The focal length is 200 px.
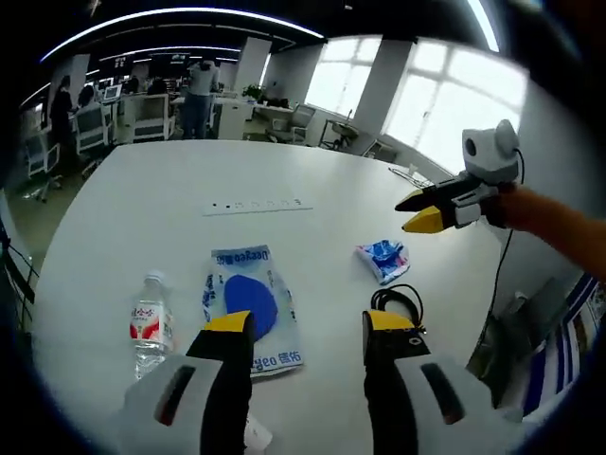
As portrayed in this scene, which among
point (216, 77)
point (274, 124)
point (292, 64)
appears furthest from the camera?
point (292, 64)

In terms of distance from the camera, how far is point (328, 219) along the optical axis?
20.97 inches

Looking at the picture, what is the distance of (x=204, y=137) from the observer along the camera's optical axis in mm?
2353

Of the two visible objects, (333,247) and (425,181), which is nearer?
(333,247)

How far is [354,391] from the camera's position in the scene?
0.199 m

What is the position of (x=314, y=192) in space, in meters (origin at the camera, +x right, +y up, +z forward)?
(0.021, 0.104, 0.640)

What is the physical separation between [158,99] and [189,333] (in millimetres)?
2469

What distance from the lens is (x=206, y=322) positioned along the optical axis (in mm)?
225

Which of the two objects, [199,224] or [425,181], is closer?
[199,224]

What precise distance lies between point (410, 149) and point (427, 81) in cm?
105.0

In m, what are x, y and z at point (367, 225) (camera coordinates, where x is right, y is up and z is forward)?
(0.177, 0.000, 0.575)

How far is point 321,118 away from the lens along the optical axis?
3258mm

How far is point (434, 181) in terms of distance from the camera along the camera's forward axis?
6.685 feet

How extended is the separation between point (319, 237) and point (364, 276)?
0.136 m

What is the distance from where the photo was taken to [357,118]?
287.9 cm

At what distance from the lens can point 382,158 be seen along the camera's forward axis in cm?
234.7

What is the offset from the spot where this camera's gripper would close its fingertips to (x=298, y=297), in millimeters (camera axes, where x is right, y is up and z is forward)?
(-13, -68, 191)

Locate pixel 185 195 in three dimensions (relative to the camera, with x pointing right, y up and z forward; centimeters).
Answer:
(-31.3, 7.5, 43.5)

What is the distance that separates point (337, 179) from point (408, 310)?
23.09 inches

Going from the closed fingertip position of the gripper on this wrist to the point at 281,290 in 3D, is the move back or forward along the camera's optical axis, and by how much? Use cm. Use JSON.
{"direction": "forward", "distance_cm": 17.7}

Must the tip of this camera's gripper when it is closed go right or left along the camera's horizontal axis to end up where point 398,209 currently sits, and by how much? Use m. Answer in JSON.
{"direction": "right", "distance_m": 0.129}

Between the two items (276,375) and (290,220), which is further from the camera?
(290,220)

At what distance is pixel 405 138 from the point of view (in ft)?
7.630

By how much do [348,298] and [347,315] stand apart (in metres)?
0.038

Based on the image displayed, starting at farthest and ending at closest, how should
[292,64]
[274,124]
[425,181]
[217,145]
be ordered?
[292,64] > [274,124] > [425,181] > [217,145]

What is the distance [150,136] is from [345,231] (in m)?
2.334

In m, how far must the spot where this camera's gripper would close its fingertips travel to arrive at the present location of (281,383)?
0.167
